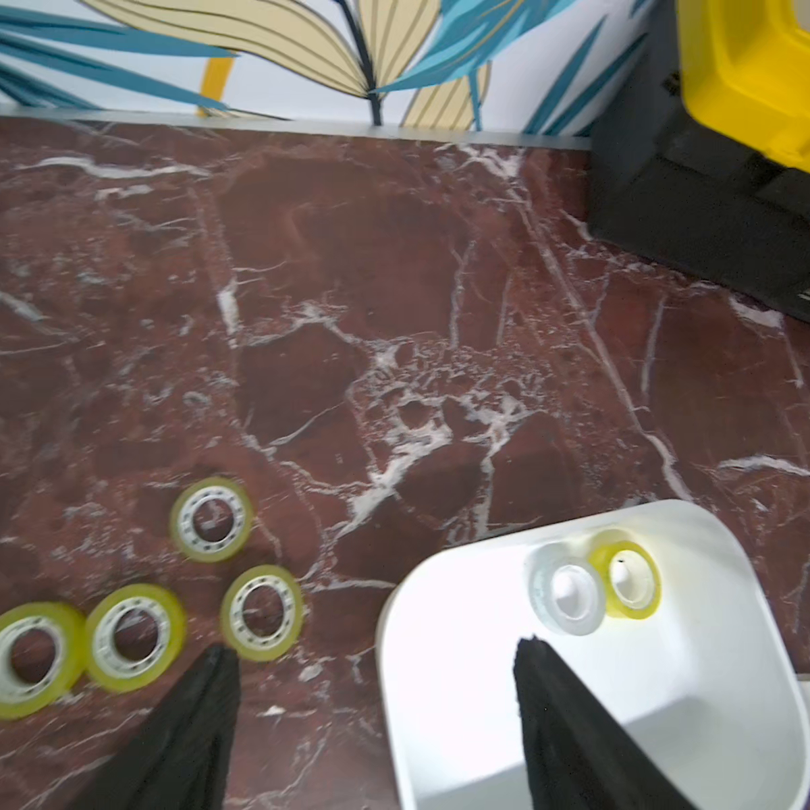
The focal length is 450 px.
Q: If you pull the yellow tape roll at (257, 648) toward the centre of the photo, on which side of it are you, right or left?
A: right
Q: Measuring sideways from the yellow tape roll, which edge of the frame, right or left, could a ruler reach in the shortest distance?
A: left
